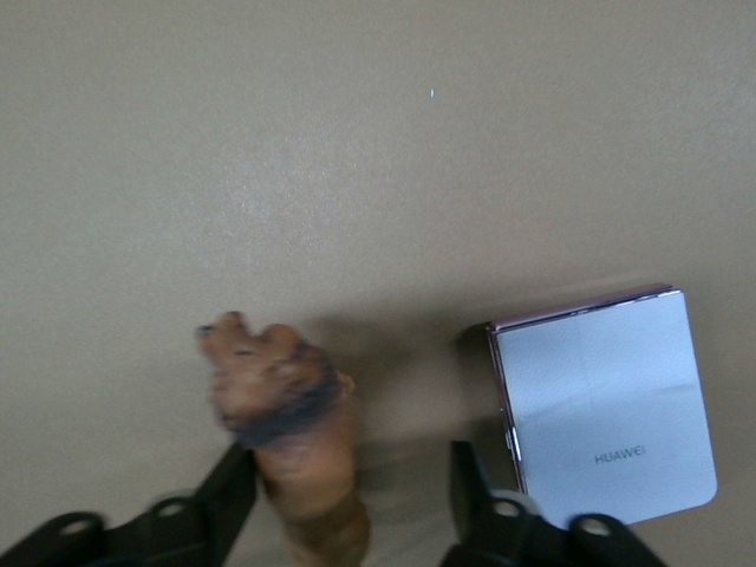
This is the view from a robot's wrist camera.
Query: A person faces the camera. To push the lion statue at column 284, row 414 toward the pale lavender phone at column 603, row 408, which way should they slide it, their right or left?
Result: Left.
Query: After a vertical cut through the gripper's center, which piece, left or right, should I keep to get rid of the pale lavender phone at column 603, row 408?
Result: Left.
